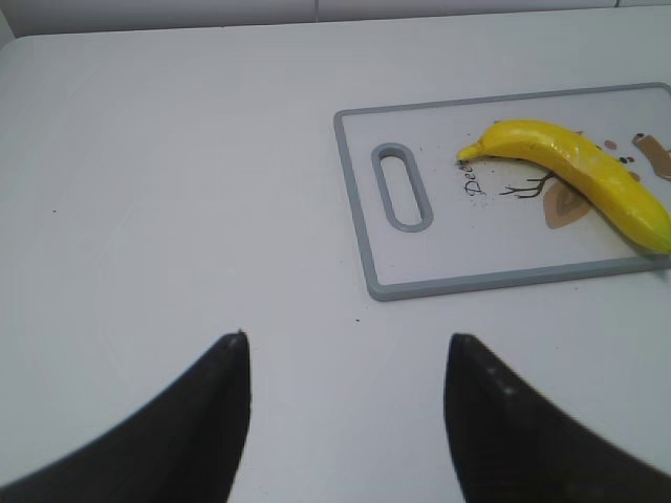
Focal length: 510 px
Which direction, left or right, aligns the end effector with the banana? right
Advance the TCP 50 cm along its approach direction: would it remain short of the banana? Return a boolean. False
